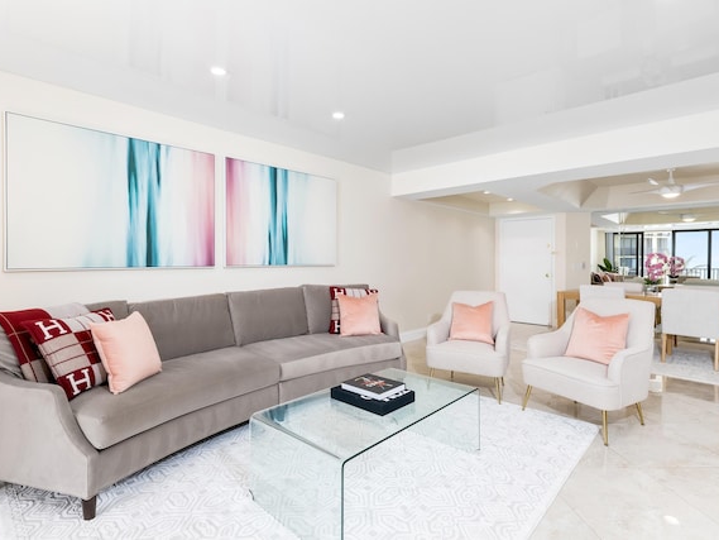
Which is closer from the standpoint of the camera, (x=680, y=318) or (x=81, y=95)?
(x=81, y=95)

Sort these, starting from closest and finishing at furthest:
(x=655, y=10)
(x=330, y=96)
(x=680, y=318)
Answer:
(x=655, y=10)
(x=330, y=96)
(x=680, y=318)

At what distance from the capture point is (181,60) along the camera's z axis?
2.33m

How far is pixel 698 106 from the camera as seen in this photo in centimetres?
307

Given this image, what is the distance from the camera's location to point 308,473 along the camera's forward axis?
5.65ft

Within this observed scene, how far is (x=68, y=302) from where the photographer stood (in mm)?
2537

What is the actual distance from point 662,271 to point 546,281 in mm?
1617

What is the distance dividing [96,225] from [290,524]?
7.59 ft

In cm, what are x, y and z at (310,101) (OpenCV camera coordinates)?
(-39, -133, 302)

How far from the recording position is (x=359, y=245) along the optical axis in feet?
15.6

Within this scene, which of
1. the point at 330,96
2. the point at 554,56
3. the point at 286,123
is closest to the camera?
the point at 554,56

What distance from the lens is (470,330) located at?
351 cm

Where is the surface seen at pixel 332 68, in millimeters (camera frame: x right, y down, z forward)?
(-178, -1323, 2515)

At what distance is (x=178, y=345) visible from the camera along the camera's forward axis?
8.83 ft

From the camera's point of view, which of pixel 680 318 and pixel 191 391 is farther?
pixel 680 318

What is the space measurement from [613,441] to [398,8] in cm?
285

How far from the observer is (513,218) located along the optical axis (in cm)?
738

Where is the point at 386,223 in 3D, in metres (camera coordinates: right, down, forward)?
(0.35, -0.62, 5.14)

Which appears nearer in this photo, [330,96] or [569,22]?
[569,22]

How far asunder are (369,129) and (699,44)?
233cm

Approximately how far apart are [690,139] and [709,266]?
891 cm

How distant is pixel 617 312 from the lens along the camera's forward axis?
309 centimetres

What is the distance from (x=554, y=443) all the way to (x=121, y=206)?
3.37m
